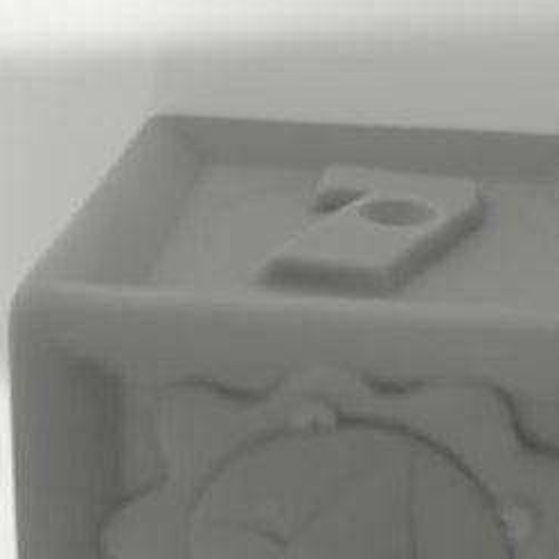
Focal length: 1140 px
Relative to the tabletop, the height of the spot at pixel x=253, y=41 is 0.0 centimetres.
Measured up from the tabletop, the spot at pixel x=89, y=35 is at 0.0 centimetres.
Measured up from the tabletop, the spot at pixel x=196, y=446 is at 5.1 centimetres.
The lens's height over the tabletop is 13.2 centimetres.
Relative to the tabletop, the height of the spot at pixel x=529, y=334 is 5.0 centimetres.
